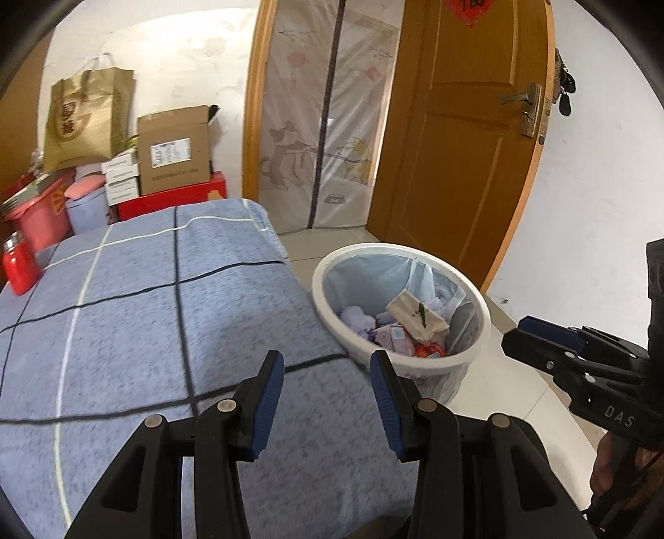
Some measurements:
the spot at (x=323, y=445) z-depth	159 millimetres.
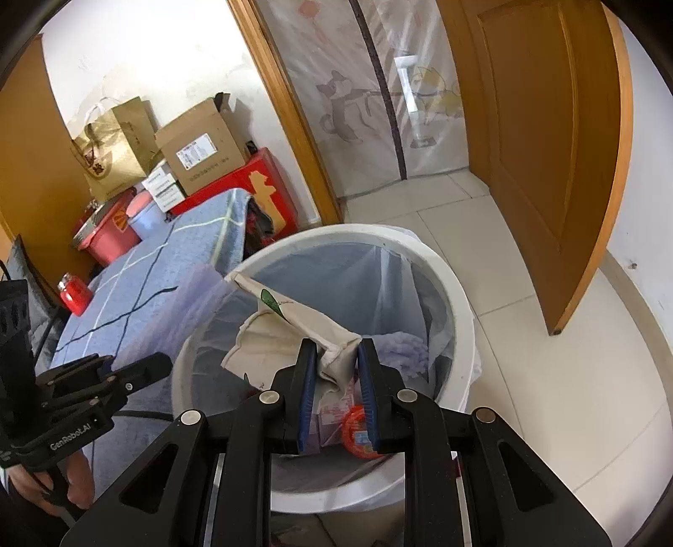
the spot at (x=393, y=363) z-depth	191 millimetres.
